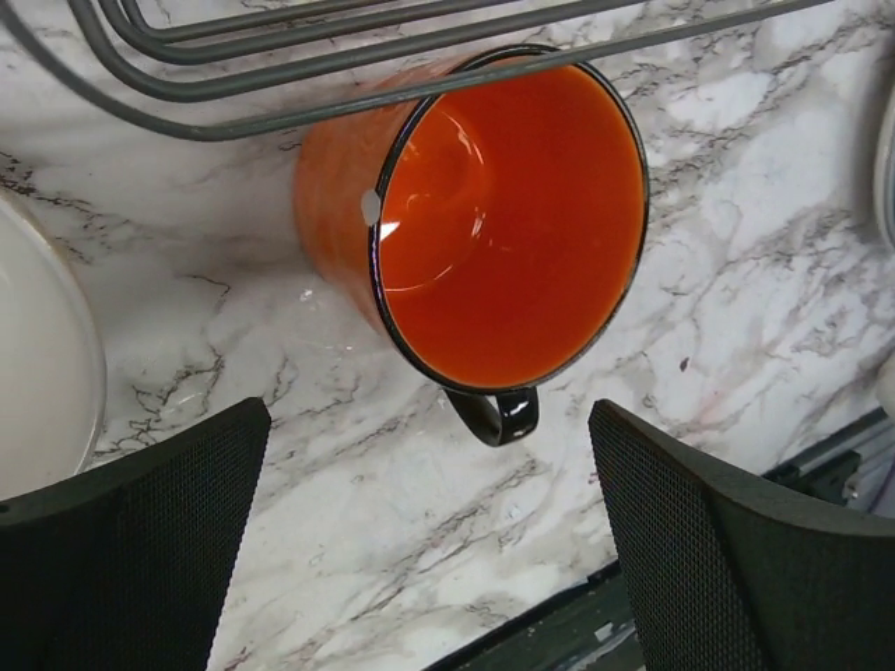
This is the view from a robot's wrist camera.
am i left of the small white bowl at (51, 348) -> nope
